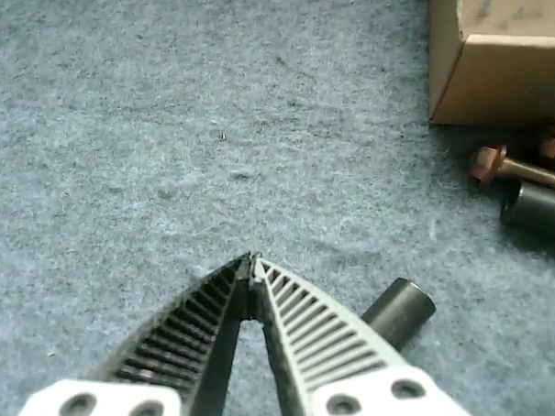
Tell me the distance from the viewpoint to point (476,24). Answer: It's about 20.8 cm away.
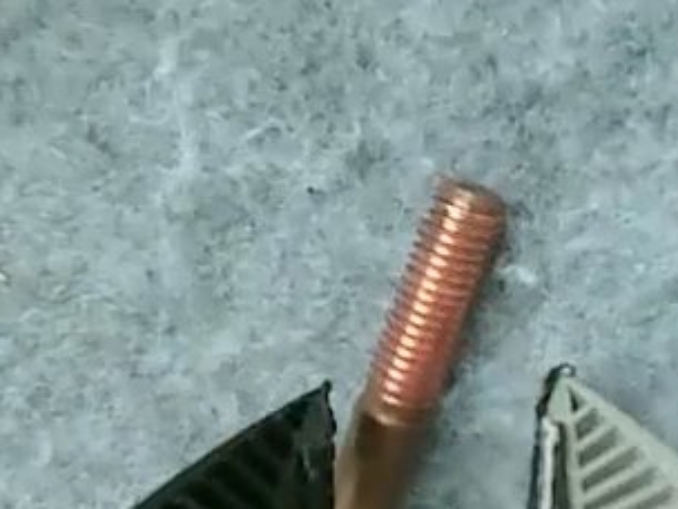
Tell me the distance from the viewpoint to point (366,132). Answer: It's about 12.3 cm away.
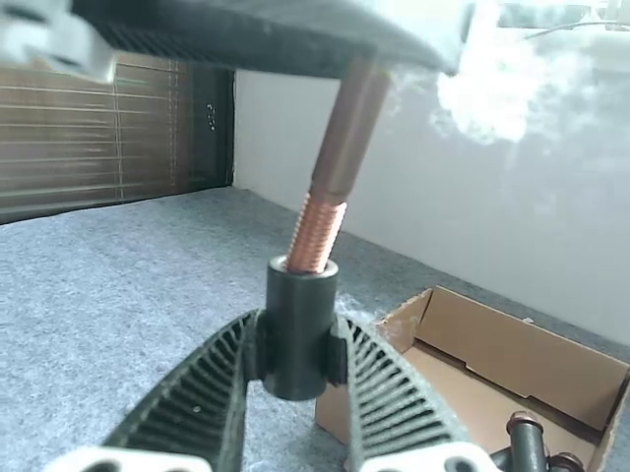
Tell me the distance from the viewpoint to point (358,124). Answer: It's about 9.5 cm away.
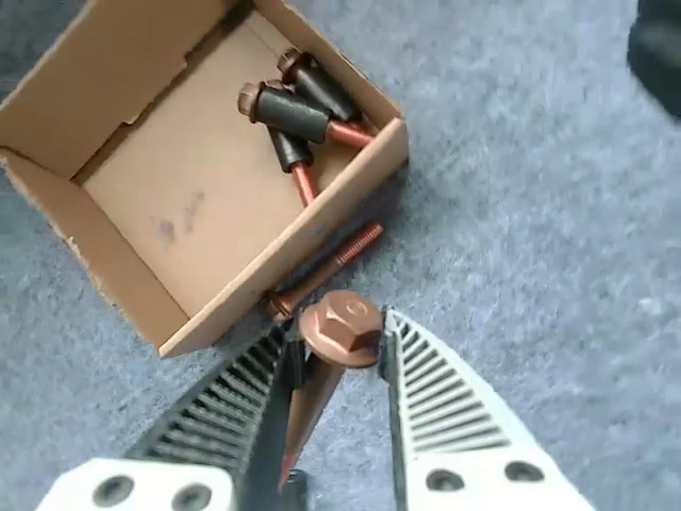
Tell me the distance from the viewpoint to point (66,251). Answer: It's about 29.1 cm away.
